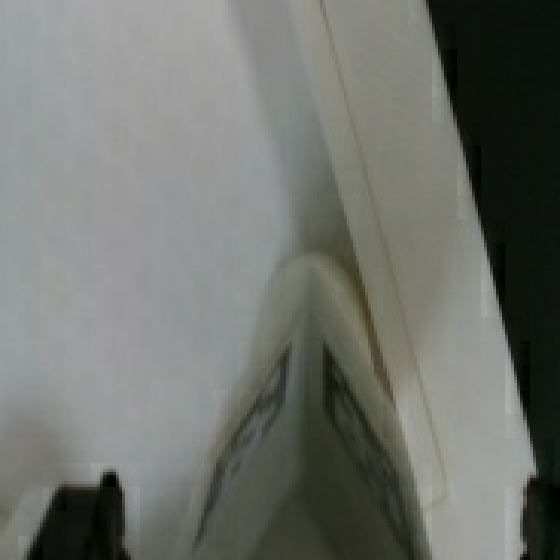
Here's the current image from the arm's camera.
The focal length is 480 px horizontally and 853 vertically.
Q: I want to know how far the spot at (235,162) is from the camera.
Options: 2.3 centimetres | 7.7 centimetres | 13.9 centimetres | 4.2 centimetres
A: 13.9 centimetres
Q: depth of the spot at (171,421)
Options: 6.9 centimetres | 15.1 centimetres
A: 15.1 centimetres
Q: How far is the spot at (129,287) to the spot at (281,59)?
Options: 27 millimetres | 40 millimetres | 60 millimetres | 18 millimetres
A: 60 millimetres
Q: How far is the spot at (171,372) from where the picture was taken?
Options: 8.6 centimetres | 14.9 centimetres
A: 14.9 centimetres
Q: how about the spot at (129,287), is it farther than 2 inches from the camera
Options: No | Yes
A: Yes
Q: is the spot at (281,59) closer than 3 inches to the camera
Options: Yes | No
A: No
